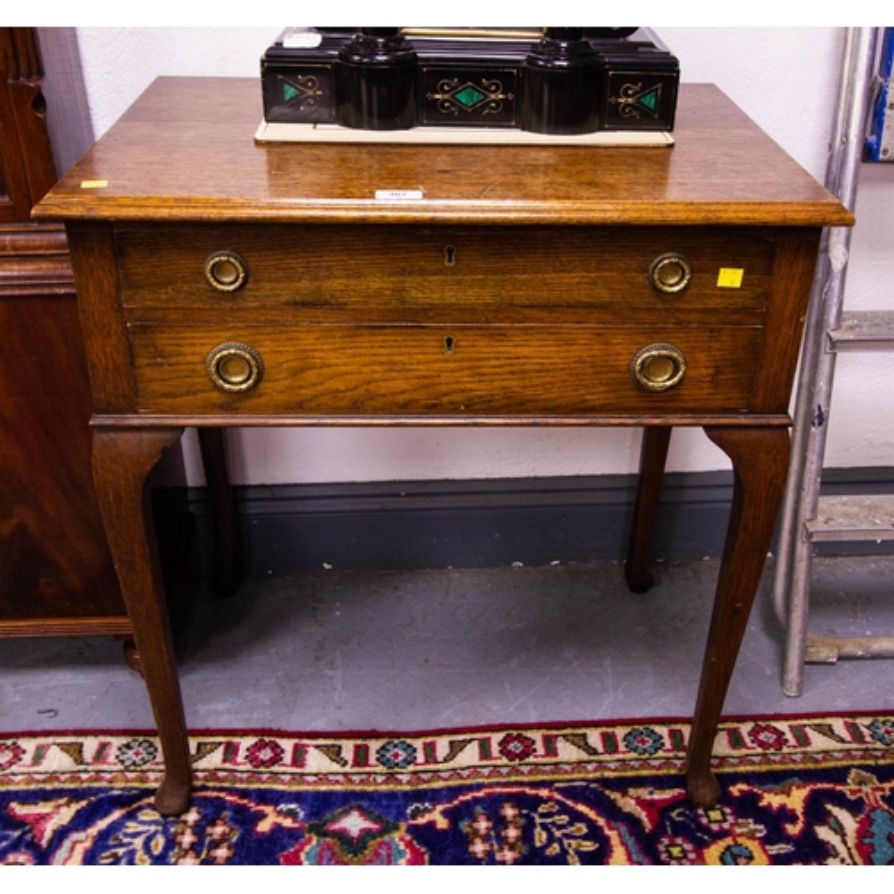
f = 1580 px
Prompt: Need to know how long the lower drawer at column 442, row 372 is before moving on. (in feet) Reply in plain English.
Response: Judging from the image, the lower drawer at column 442, row 372 is about 2 feet long.

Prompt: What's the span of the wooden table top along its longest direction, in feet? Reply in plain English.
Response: The span of the wooden table top along its longest direction is 2 feet.

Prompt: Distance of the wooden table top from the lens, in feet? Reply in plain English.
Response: The range from the camera to the wooden table top is 4 feet.

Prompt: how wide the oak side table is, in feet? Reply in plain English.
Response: The span of the oak side table from edge to edge is 2 feet.

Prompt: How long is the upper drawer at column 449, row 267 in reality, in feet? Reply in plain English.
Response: The estimated length of the upper drawer at column 449, row 267 is 2 feet.

